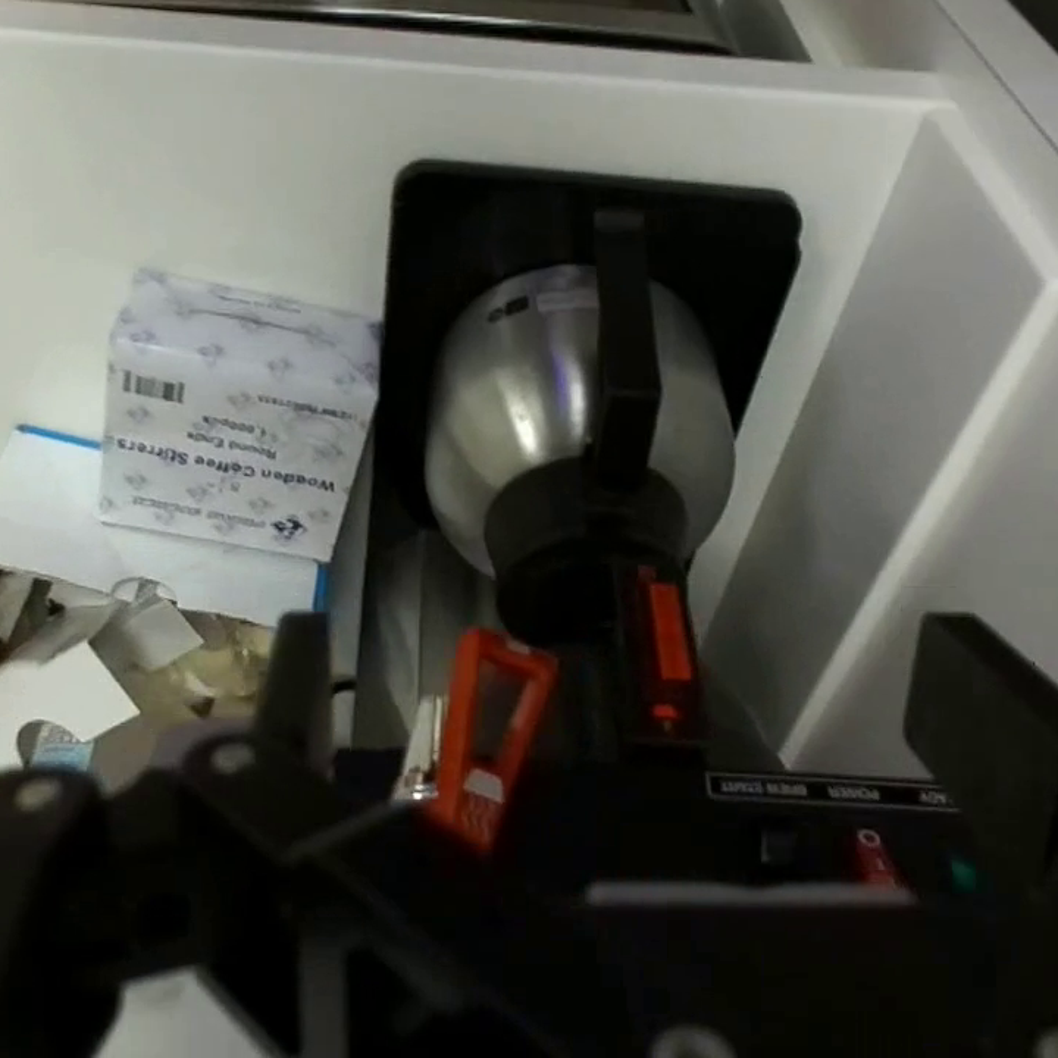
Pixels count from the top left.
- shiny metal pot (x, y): (x=569, y=398)
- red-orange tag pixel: (x=492, y=736)
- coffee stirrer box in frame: yes
